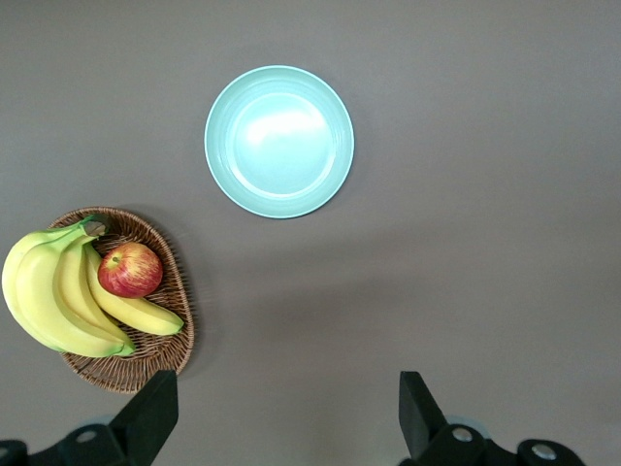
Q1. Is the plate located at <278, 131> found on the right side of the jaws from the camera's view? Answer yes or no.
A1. no

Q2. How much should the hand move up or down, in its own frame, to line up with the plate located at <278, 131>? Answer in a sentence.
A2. Move 17.5 cm up.

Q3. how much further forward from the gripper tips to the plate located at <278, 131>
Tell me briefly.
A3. Approx. 36.4 cm.

